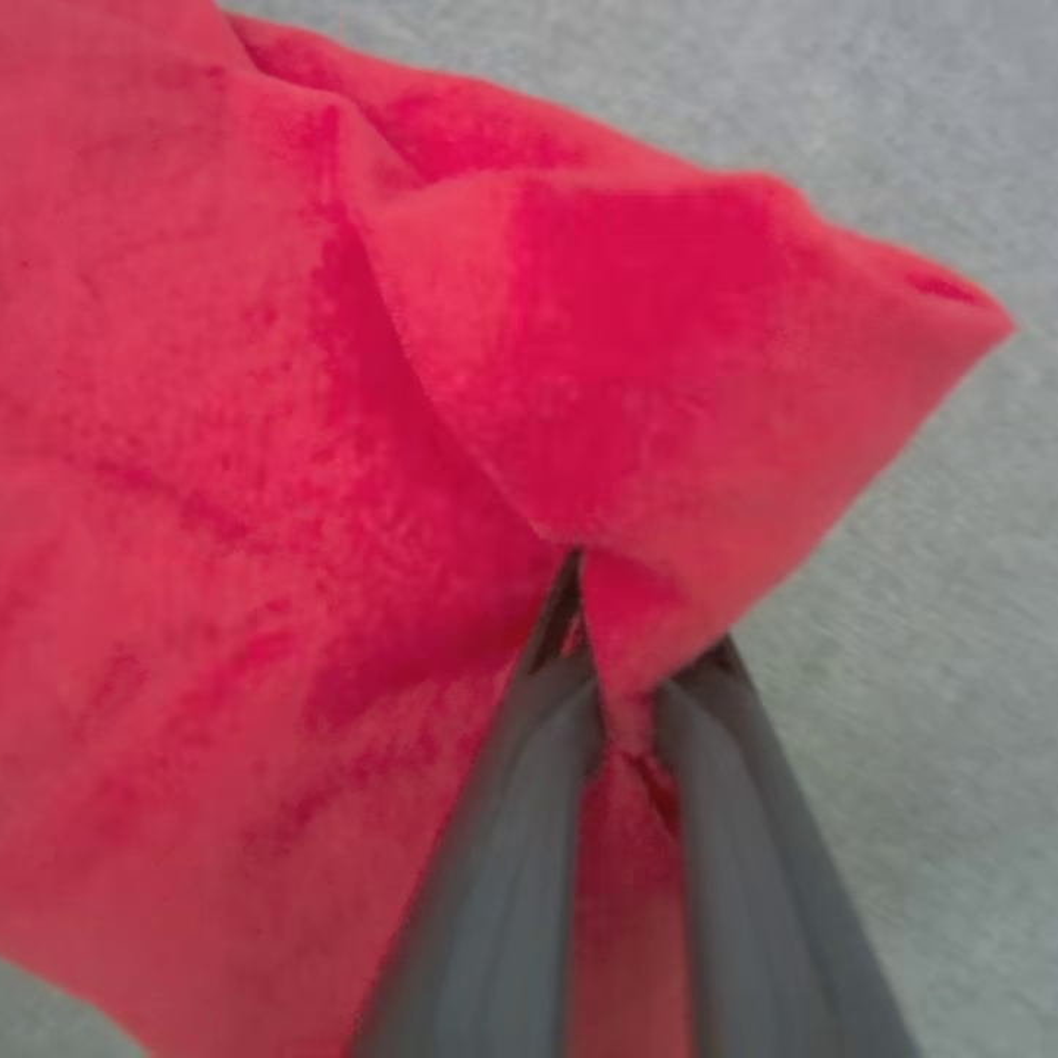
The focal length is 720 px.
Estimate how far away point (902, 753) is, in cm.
15.4
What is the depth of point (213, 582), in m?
0.125
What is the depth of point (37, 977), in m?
0.128
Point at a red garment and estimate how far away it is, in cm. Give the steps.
Position in the image: (213, 332)
Endpoints: (70, 988), (381, 63)
Apparent span = √((381 − 70)² + (988 − 63)²) = 976 px
Real span ≈ 16.6 cm
Distance = focal length × real span / apparent span = 720 × 16.6 / 976 = 12.2 cm
